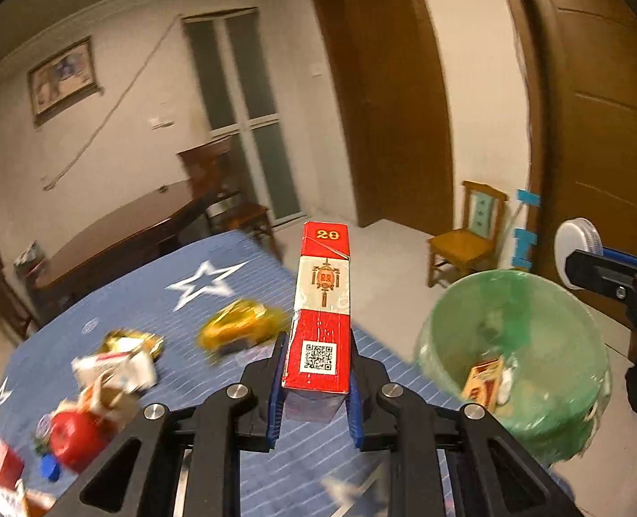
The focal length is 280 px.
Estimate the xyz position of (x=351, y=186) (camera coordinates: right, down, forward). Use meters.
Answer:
(0.259, -0.559, 2.075)

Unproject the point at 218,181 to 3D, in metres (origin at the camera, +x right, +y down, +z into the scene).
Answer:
(-0.742, -0.581, 1.909)

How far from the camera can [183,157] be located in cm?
171.4

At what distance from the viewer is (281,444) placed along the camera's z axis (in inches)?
7.71

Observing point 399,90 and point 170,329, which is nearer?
point 170,329

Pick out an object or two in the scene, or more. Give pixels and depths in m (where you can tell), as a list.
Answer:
- blue cap (51, 471)
- red pack (2, 473)
- lid (577, 241)
- blue star tablecloth (208, 277): 0.466 m
- gold wrapper (239, 324): 0.297 m
- bin (534, 321): 0.308 m

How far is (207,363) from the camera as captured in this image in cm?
29.1

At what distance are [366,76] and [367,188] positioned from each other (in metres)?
0.879

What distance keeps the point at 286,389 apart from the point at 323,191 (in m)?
2.464

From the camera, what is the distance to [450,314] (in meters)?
0.327

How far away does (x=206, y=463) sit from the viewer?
0.047 m

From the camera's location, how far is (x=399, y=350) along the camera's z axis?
1086 millimetres

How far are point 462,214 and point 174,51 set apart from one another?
2311 millimetres

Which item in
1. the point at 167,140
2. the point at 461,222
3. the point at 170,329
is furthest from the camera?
the point at 167,140

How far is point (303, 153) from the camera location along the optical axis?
92.50 inches

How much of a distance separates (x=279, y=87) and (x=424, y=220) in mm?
1623

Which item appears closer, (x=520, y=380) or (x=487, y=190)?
(x=520, y=380)

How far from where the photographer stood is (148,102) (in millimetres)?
1509
